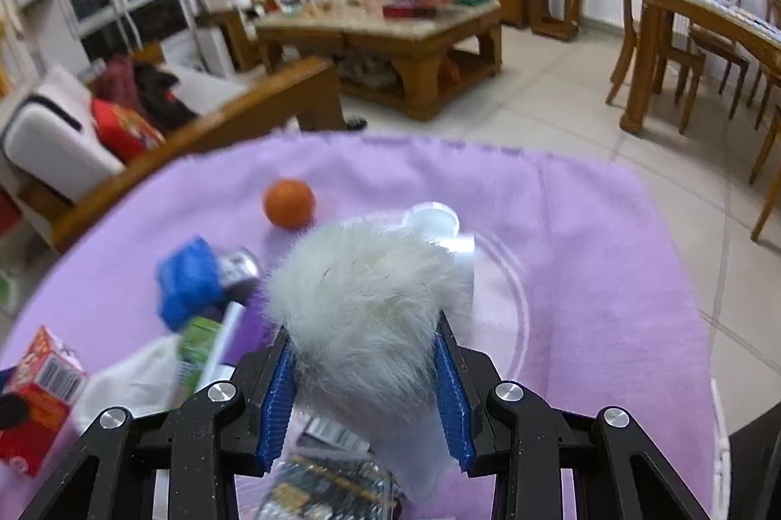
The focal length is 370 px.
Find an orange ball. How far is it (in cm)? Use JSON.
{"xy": [289, 204], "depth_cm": 25.5}
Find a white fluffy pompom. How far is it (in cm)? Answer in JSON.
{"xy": [367, 307], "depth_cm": 10.2}
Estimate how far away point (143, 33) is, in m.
2.558
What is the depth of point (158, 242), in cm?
29.1
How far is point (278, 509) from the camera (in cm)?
13.5
